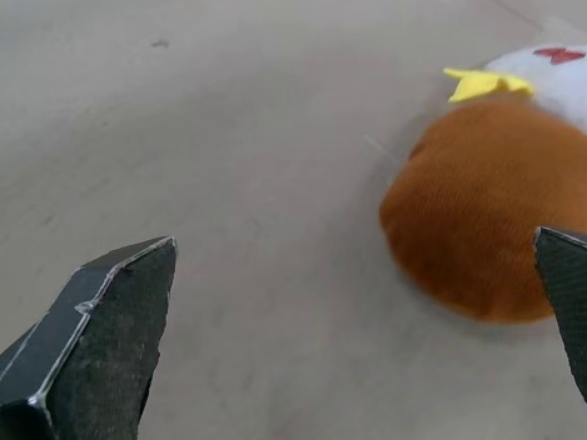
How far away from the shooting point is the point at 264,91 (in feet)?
0.76

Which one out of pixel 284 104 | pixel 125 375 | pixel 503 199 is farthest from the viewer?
pixel 284 104

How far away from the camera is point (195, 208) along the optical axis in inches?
7.57

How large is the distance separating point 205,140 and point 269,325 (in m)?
0.09

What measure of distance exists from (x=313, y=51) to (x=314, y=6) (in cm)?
4.2

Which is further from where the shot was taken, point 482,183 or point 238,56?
point 238,56

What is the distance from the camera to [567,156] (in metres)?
0.16

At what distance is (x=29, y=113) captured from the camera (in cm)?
21.2

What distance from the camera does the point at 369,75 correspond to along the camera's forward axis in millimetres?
245

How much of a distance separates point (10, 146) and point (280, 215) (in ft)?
0.38

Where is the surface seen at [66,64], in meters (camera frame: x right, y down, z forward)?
(-0.106, -0.073, 0.229)

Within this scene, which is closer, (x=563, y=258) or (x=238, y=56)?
(x=563, y=258)

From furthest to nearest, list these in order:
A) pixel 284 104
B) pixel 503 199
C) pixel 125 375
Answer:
pixel 284 104, pixel 503 199, pixel 125 375

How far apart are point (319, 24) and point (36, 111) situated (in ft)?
0.49

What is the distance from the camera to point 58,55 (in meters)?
0.23

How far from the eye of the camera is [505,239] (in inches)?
5.76

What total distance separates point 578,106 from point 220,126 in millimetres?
151

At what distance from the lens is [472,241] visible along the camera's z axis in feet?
0.49

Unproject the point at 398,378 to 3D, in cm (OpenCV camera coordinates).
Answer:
(3.4, 5.1, 16.1)

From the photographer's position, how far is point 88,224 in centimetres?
18.5

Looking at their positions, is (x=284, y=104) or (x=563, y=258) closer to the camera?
(x=563, y=258)

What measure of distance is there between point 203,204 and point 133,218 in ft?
0.09

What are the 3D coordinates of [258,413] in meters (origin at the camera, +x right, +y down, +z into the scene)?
(-0.011, 0.059, 0.153)
